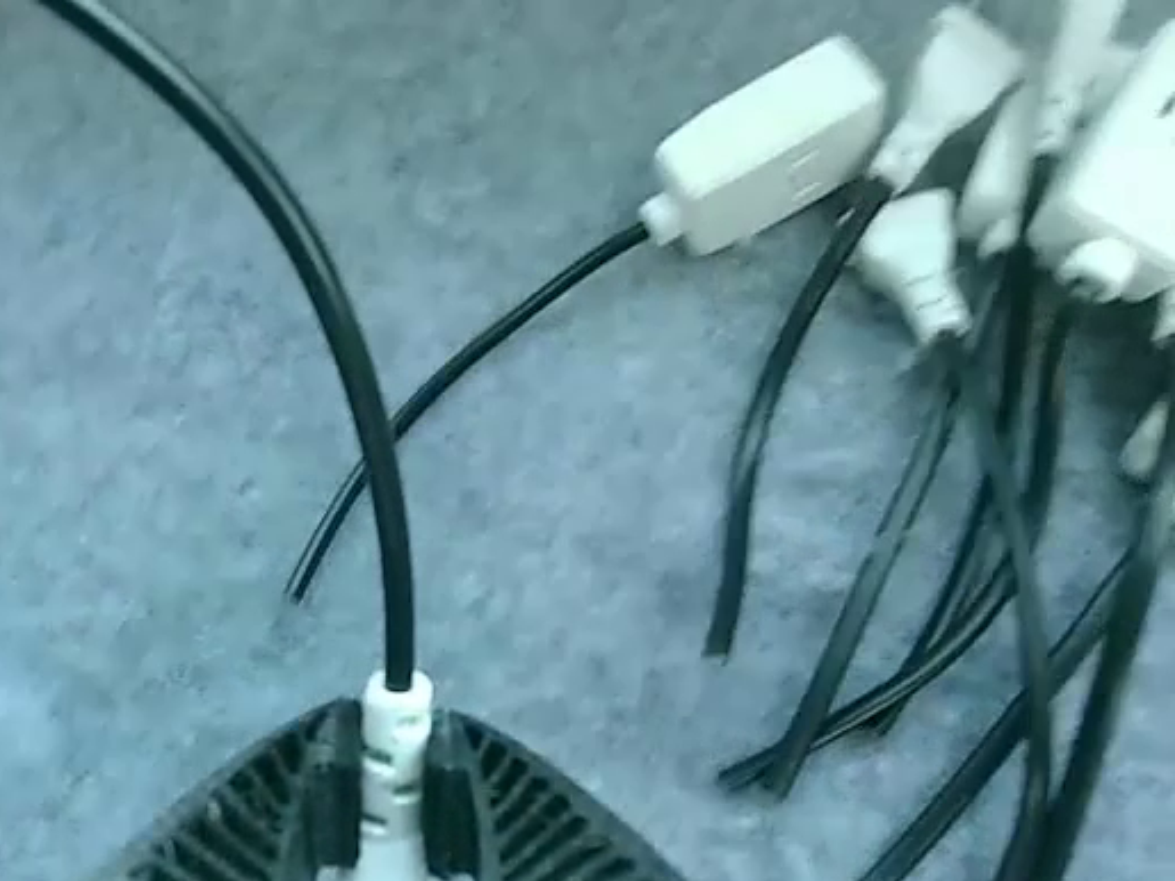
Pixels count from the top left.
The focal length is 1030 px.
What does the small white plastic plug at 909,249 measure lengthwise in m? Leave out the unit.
0.034
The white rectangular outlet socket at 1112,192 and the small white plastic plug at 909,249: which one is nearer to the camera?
white rectangular outlet socket
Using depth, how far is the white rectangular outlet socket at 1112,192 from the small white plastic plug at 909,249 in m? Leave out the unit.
0.041
